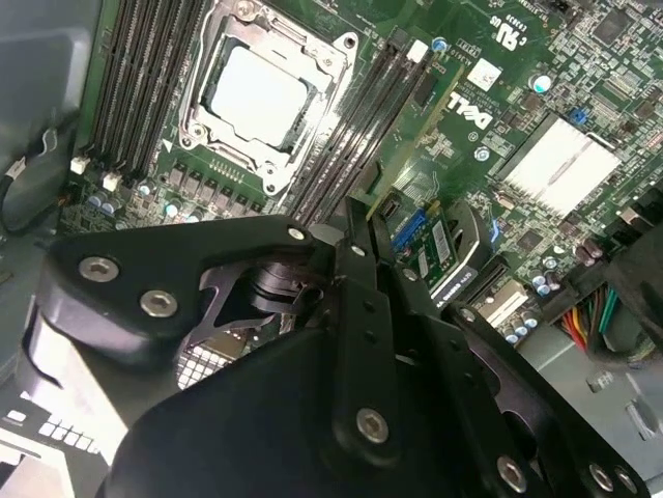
[request] Is the spot at <204, 347> more in the foreground than the spot at <274, 394>?
[a] No [b] Yes
[reply] a
[request] What's the range from the camera to the spot at <114, 414>?
[a] 6.2 cm [b] 3.6 cm
[reply] a
[request] Looking at this photo, what's the depth of the spot at <334, 135>?
[a] 12.9 cm [b] 22.9 cm
[reply] b
[request] Looking at this photo, is the spot at <416, 356> or the spot at <203, 108> farther from where the picture was taken?
[a] the spot at <416, 356> [b] the spot at <203, 108>
[reply] b
[request] Give me the depth of the spot at <419, 66>.
[a] 9.5 cm [b] 29.3 cm [c] 13.8 cm [d] 20.1 cm
[reply] d
[request] Give the 3D distance separating the spot at <204, 347> and the spot at <203, 108>.
[a] 6.0 cm [b] 15.8 cm [c] 9.8 cm
[reply] b
